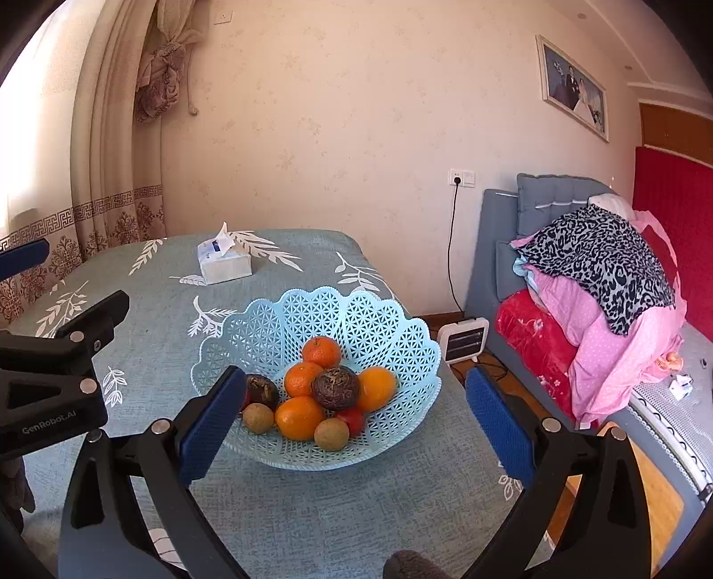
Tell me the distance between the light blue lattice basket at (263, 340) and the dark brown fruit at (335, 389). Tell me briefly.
4.9 inches or so.
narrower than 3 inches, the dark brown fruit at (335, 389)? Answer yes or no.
Yes
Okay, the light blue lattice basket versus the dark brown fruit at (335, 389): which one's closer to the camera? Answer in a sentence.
It looks like the dark brown fruit is nearer.
